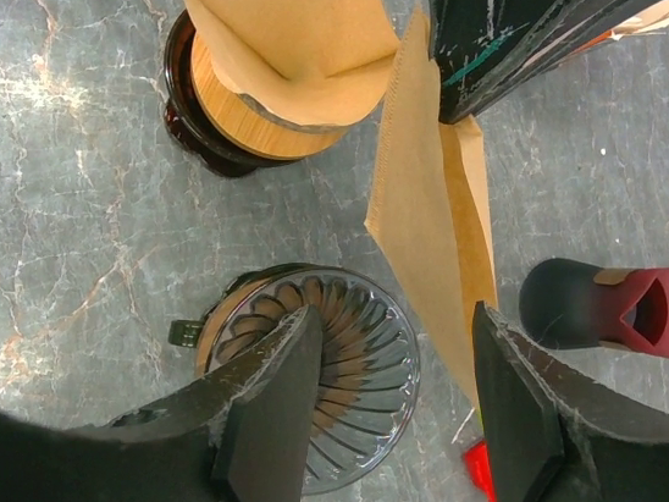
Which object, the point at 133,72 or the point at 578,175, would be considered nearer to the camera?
the point at 133,72

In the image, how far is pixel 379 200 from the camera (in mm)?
172

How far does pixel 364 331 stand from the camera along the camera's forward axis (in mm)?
287

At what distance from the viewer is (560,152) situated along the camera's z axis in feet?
1.690

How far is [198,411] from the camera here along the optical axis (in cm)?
7.9

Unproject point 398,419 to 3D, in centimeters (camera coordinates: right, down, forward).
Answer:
(3.4, 8.8, 27.4)

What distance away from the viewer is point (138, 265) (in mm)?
373

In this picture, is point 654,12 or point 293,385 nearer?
point 293,385

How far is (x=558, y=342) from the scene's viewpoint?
0.467 metres

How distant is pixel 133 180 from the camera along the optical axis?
0.373 metres

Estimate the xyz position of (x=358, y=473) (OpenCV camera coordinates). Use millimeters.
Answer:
(13, 111, 263)

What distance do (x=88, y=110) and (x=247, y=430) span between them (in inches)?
13.50

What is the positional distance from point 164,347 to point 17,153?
15.1 cm

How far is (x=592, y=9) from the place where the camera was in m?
0.113

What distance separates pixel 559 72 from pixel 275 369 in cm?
52.6

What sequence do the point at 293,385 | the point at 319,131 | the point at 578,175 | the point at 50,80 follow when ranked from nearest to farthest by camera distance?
the point at 293,385 < the point at 319,131 < the point at 50,80 < the point at 578,175

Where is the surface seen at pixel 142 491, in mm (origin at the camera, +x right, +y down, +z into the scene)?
(-18, 23, 54)

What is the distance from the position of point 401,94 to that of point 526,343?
0.316 feet

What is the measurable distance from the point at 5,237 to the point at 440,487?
0.378m

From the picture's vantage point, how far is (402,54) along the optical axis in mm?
172

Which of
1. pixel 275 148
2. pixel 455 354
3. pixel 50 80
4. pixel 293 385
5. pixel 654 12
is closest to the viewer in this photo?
pixel 293 385

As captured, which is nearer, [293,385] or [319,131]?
[293,385]
